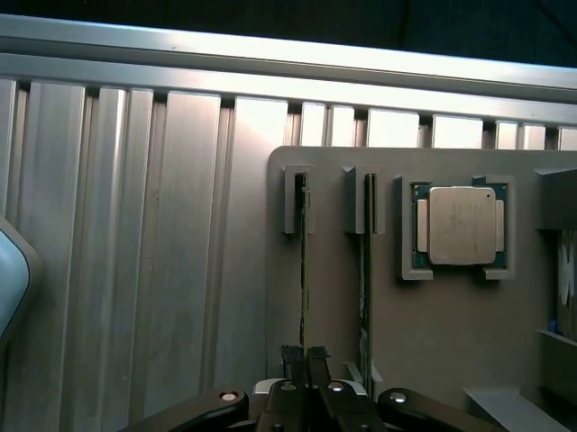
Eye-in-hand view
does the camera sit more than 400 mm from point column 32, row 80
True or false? false
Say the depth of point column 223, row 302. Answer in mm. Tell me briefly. I'd say 207 mm.
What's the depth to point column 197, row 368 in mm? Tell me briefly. Approximately 207 mm.
